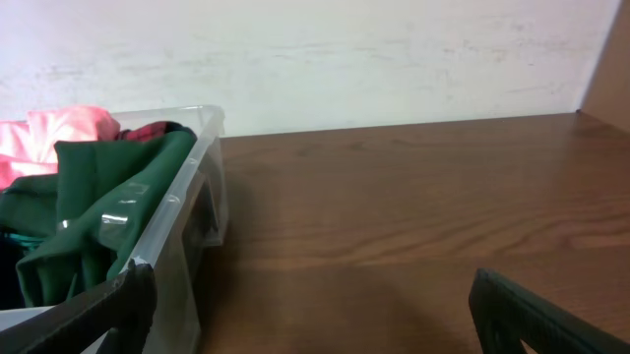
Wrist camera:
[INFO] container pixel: 173,221
